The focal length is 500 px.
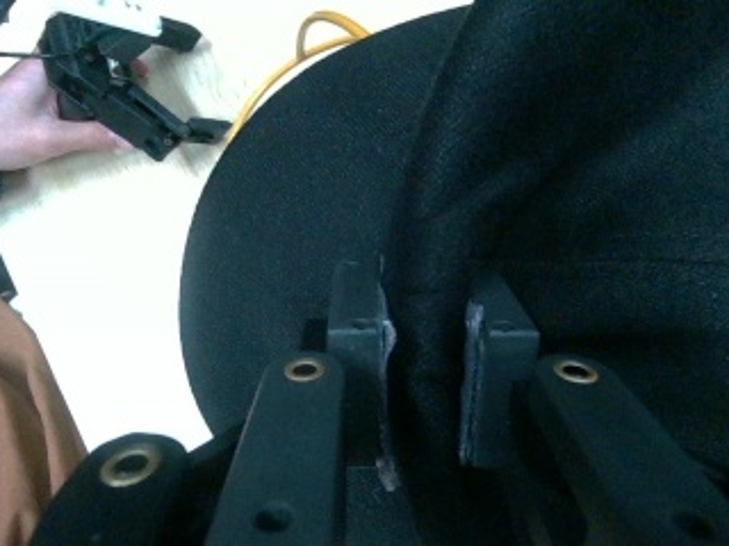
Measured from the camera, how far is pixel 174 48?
1.385ft

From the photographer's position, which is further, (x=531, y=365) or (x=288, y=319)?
(x=288, y=319)

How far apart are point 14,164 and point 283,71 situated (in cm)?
22.8

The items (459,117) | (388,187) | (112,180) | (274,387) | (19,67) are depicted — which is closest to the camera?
(274,387)

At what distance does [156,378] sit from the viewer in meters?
0.389

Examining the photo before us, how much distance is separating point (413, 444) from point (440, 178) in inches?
1.95

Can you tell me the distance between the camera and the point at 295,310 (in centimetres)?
15.6

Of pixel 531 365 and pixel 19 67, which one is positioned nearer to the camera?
pixel 531 365

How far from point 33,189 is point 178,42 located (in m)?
0.177

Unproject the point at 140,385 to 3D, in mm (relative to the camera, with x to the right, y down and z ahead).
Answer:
(-177, 89, 388)

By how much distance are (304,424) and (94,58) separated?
1.163 feet

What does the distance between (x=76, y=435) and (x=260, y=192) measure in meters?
0.352

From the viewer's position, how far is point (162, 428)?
381 mm

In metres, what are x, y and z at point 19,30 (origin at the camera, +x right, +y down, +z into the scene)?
(-0.313, -0.220, 0.444)

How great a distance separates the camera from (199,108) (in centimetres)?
43.8

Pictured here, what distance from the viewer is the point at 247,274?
16.2 centimetres

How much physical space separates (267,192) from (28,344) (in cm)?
36.4

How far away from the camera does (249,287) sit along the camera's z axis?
6.37 inches

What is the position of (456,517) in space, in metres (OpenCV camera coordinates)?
(0.017, 0.044, 0.089)

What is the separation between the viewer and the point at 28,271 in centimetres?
40.6

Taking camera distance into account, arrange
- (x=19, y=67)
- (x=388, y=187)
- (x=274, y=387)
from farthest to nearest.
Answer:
(x=19, y=67), (x=388, y=187), (x=274, y=387)

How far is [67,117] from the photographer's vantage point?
36.9 cm
